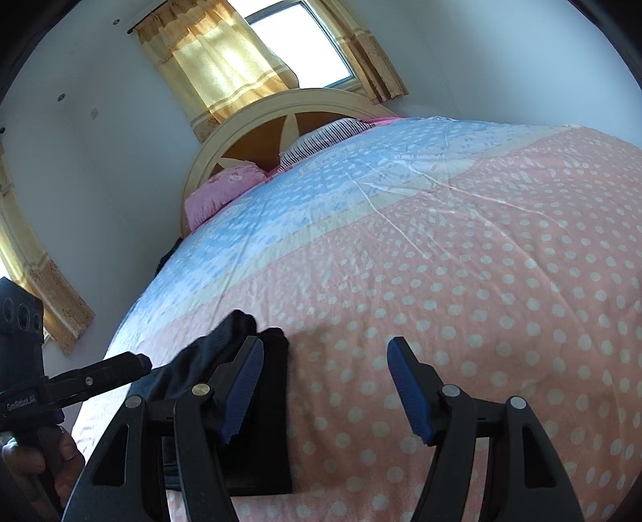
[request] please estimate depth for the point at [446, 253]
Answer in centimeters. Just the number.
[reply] 20.7
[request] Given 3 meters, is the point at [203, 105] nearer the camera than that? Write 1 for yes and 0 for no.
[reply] 1
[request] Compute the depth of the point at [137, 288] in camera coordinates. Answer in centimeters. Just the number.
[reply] 165.1
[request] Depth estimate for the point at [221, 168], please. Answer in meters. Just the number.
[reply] 1.640
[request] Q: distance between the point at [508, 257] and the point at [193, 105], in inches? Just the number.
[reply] 81.9
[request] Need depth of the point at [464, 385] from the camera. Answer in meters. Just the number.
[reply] 0.115
